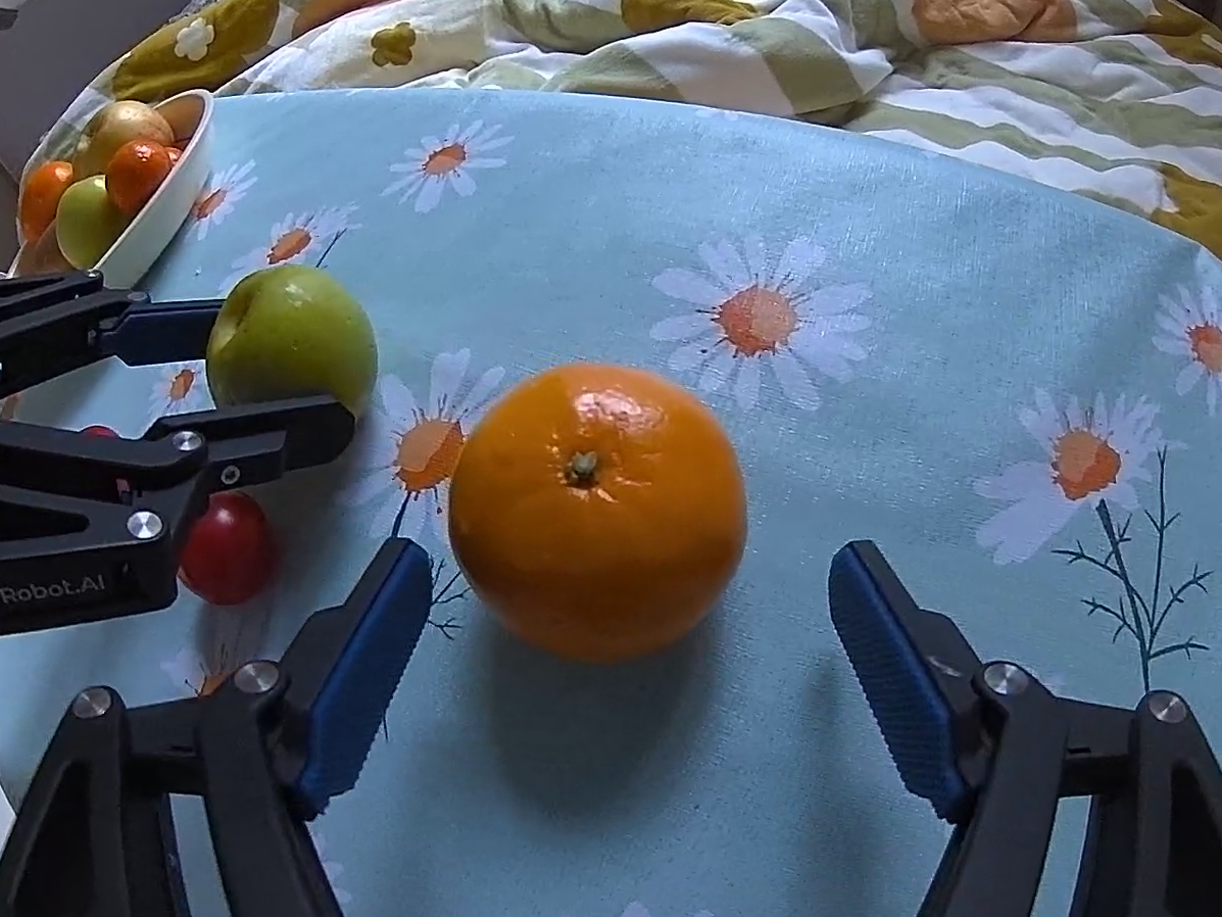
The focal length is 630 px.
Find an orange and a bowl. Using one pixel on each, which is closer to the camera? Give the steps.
Orange: pixel (598, 512), depth: about 9.9 cm
Bowl: pixel (133, 253), depth: about 22.6 cm
Depths: 9.9 < 22.6
Answer: orange
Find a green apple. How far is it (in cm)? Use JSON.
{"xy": [292, 332], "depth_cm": 14.0}
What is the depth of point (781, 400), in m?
0.155
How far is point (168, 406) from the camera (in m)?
0.200
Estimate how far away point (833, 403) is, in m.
0.152
